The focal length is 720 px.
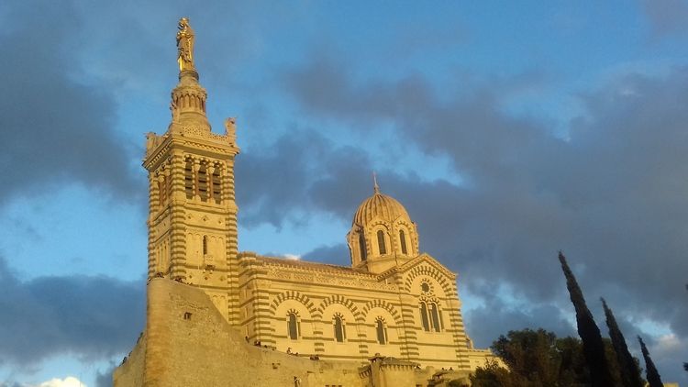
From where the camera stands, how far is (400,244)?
184 feet

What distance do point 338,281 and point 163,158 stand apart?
14941mm

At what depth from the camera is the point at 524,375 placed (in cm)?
3831

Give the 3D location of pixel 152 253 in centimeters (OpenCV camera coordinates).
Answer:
(-1288, 405, 4853)

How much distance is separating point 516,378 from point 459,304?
17258mm

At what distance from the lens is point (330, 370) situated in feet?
130

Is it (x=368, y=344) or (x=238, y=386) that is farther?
(x=368, y=344)

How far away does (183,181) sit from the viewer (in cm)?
4844

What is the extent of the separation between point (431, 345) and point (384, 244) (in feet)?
29.0

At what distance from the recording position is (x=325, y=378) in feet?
128

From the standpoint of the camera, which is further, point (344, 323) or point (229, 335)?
point (344, 323)

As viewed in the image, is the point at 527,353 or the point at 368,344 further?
the point at 368,344

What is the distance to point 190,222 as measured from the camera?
4744 cm

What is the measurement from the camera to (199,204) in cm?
4850

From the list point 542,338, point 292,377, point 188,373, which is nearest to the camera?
point 188,373

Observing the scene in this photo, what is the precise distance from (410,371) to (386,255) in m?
15.3

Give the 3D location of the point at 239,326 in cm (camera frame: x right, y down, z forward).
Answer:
(-663, 844, 4591)

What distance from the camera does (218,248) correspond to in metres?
47.7

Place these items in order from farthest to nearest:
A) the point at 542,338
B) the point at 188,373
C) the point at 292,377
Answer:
the point at 542,338
the point at 292,377
the point at 188,373

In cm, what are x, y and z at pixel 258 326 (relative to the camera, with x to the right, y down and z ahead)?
(-529, 817, 4444)

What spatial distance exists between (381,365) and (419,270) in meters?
15.0

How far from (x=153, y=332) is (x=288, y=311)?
18.0 metres

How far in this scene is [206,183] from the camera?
4984 cm
